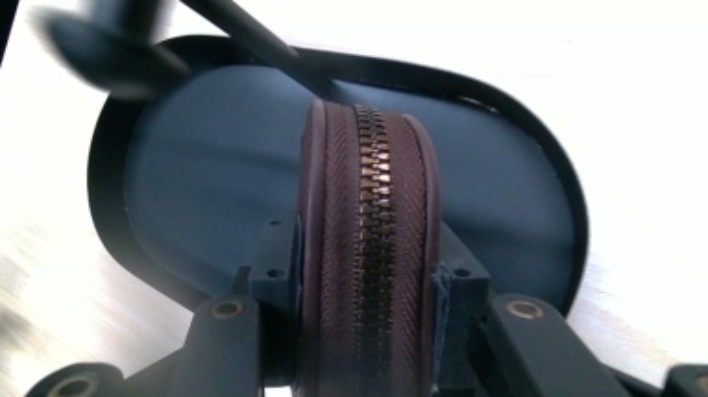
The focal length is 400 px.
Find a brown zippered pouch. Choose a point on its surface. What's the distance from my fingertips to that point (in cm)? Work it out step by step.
Where the fingertips would meet: at (347, 244), depth ≈ 11.2 cm
Brown zippered pouch: at (368, 185), depth ≈ 8.3 cm
Forward = object depth - fingertip depth = 8.3 - 11.2 = -2.9 cm
Right of the fingertips ≈ 0.2 cm
Down from the fingertips ≈ -1.4 cm
Distance = √(forward² + right² + down²) = √((-2.9)² + 0.2² + (-1.4)²) = 3.2 cm
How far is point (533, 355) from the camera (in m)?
0.062
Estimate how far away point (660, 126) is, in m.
0.158
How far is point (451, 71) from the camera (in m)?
0.197
